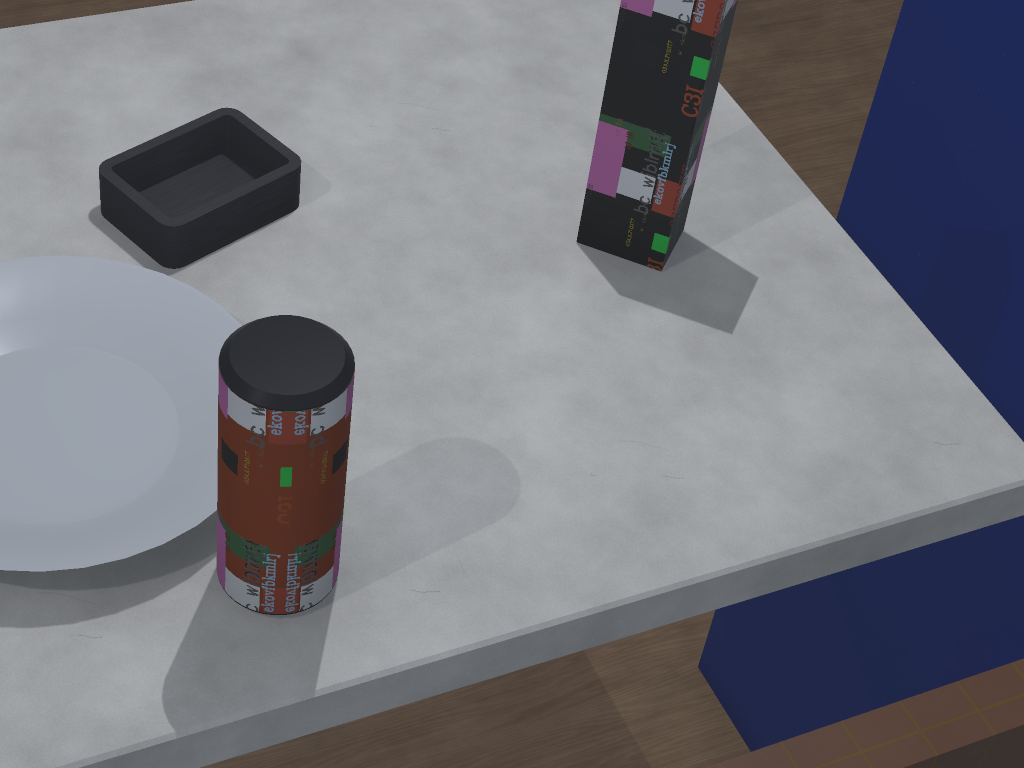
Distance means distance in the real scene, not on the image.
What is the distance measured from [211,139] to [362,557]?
0.288 meters

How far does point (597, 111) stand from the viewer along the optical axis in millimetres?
1091

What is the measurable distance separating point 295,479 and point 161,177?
31.1 cm

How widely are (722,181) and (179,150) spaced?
304 millimetres

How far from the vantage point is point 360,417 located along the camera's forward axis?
0.892 metres

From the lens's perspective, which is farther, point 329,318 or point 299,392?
point 329,318

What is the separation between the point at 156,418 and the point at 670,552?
0.247 meters

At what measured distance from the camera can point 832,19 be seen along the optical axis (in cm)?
293.9

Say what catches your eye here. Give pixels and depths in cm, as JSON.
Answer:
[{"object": "can", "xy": [282, 462], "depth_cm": 73.0}]

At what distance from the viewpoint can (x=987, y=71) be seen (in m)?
1.339

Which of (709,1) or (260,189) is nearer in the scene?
(709,1)

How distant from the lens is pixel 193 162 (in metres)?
1.004

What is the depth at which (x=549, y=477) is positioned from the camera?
34.58 inches

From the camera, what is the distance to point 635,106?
93.2 cm

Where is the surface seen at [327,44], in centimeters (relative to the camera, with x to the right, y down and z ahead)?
(-11.0, -20.2, 110.7)

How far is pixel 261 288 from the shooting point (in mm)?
948

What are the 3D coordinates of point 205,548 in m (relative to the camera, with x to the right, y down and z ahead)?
(-0.136, 0.073, 0.824)

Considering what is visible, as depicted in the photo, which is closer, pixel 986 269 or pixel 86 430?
pixel 86 430
